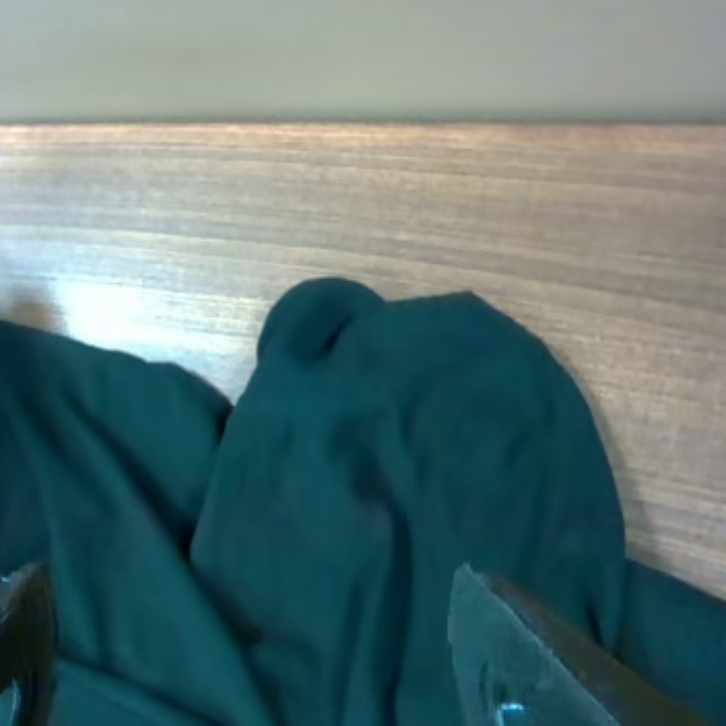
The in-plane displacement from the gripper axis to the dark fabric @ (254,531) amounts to 0.3 inches left and 6.4 inches down.
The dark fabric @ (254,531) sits 10.5 inches from the gripper's fingertips.
